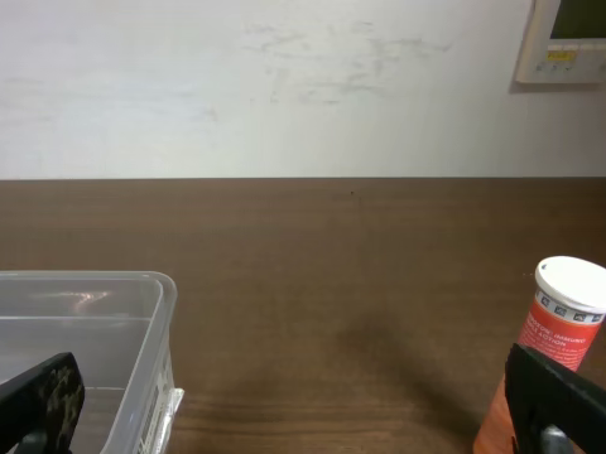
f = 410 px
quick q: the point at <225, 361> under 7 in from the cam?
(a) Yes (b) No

(b)

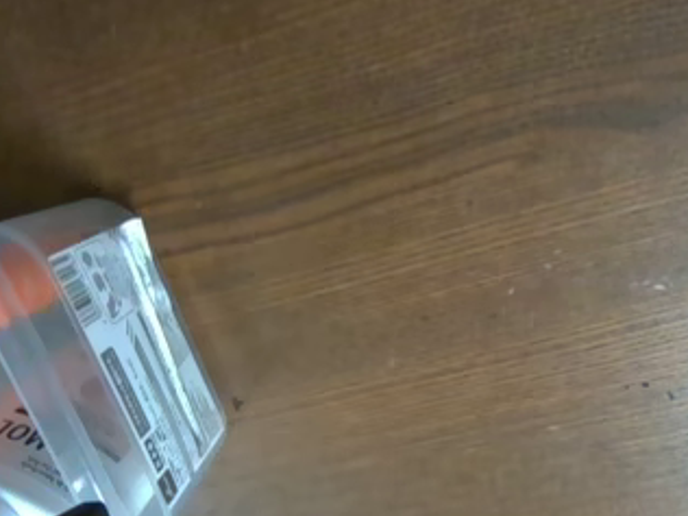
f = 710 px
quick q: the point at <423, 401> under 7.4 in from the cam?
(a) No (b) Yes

(a)

